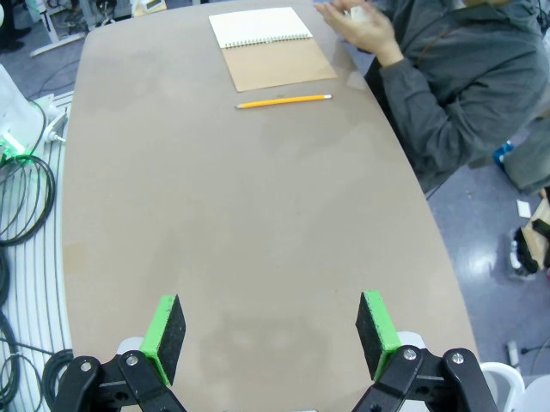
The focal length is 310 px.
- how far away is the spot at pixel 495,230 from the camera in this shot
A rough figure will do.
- Estimated at 152 centimeters.
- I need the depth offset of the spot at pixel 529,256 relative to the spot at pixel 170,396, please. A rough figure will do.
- That's about 123 centimeters.
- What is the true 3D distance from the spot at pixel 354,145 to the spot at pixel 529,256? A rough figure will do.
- Straight line: 154 centimeters.
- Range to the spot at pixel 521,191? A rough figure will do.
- It's roughly 166 centimeters from the lens.
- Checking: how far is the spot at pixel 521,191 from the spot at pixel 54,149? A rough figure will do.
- Estimated: 245 centimeters.
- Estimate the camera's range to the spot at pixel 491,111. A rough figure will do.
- About 41 centimeters.
